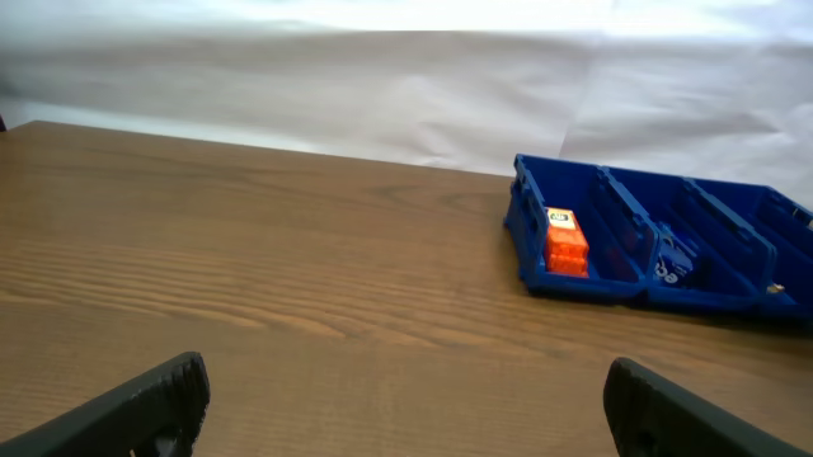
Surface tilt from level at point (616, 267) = 86 degrees
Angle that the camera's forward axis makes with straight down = 58 degrees
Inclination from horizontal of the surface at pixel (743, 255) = 89 degrees
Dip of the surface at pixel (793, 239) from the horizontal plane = 89 degrees
